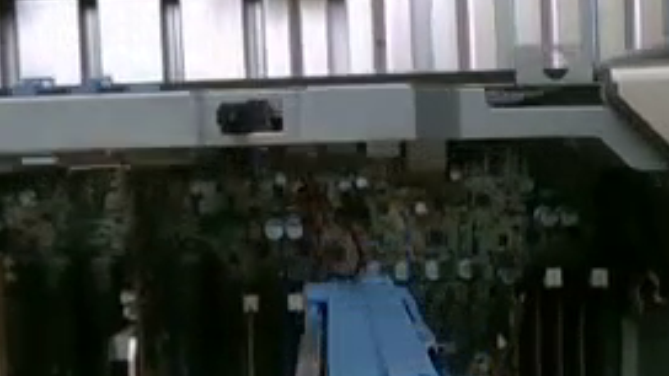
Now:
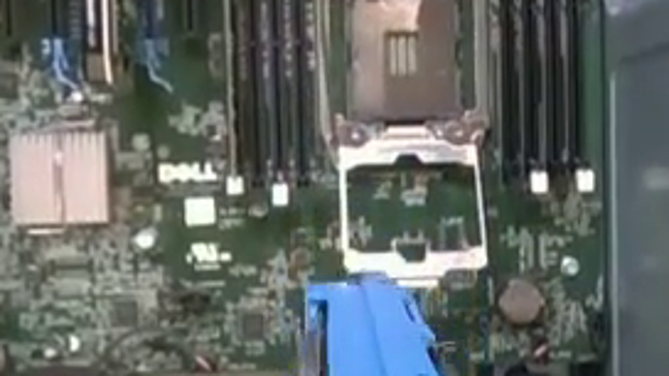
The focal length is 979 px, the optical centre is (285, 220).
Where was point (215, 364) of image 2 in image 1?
out of view
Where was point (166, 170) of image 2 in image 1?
out of view
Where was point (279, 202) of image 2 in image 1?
out of view
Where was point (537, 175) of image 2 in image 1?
out of view
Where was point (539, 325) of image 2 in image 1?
out of view
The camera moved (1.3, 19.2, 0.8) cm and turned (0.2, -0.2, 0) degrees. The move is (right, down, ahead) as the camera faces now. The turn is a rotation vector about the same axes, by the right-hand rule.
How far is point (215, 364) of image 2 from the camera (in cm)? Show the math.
Match in image 1: out of view, so can't triangulate
Estimated depth ≈ 45.2 cm
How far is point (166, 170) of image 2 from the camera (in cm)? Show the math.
Match in image 1: out of view, so can't triangulate
Estimated depth ≈ 44.9 cm
